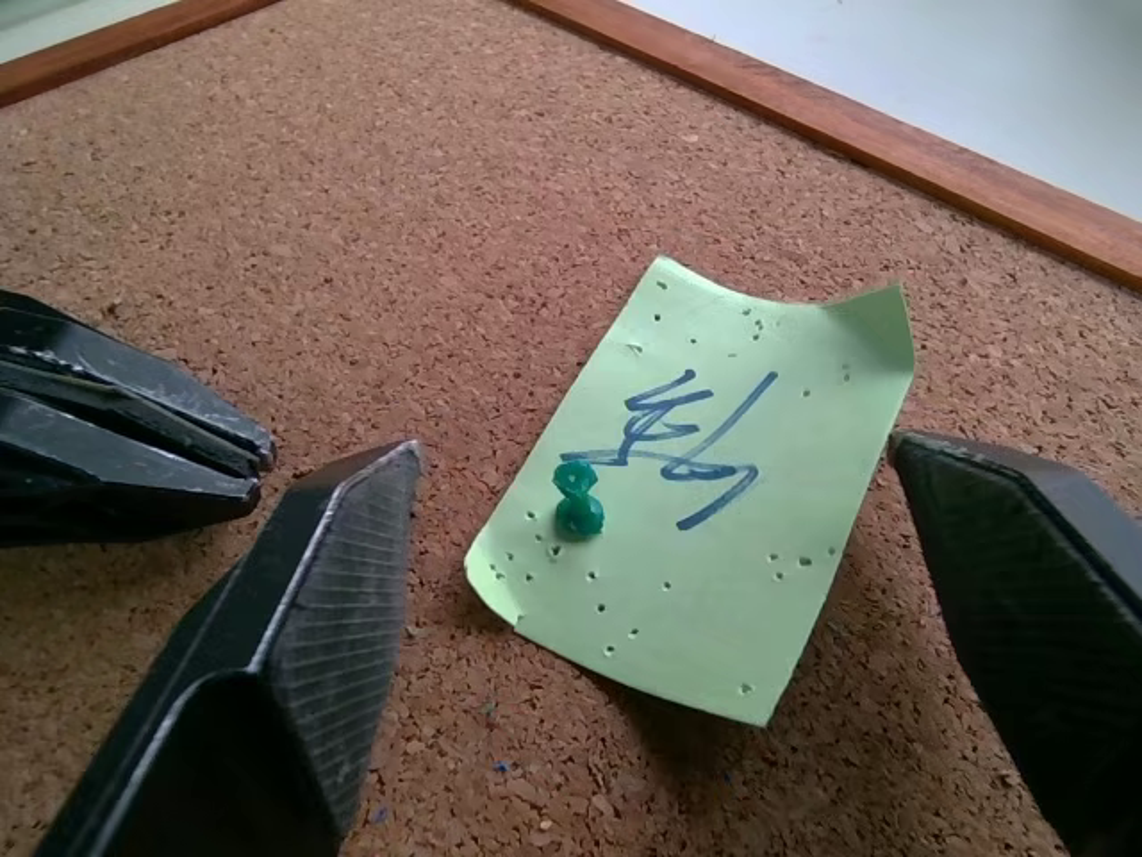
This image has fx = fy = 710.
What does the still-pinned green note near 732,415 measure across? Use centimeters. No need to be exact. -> 5 cm
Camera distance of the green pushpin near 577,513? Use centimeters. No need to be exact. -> 11 cm
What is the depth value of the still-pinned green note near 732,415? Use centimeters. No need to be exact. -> 12 cm
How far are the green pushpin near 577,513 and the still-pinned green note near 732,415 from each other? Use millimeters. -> 33 mm
